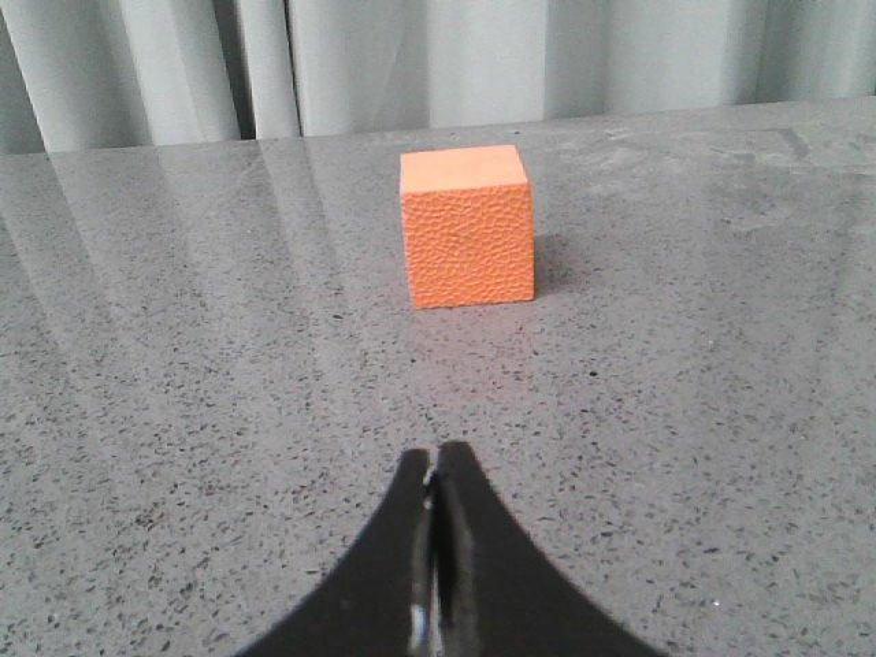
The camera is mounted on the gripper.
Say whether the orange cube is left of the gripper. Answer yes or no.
No.
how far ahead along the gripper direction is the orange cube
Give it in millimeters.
199
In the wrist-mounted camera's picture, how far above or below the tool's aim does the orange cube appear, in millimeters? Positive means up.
+14
